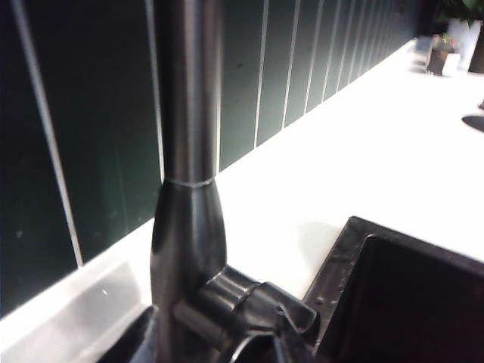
[request] How much further along its pointing direction must the tool tip go to reach the level of the faucet located at (x=222, y=317)?
[reply] 5.0cm.
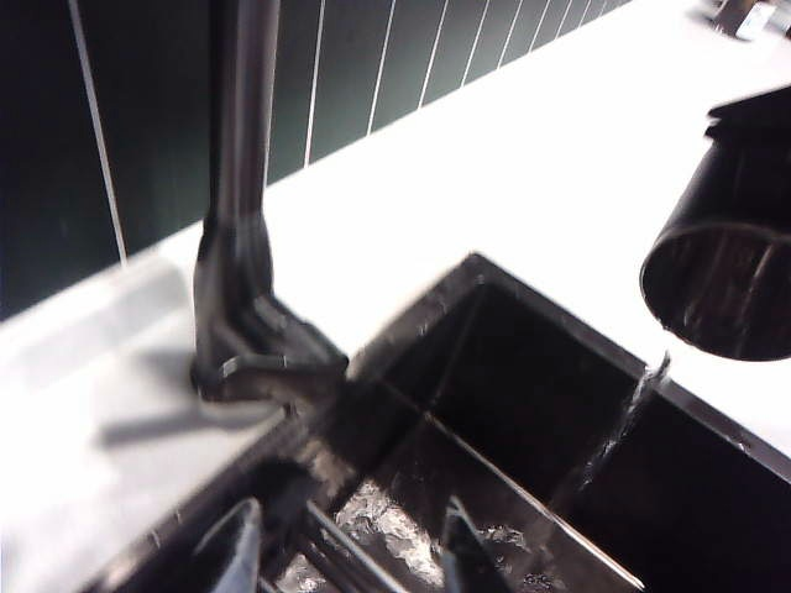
[request] How much further along its pointing direction must the tool tip go to reach the level of the faucet located at (x=260, y=352)?
[reply] 16.9cm.
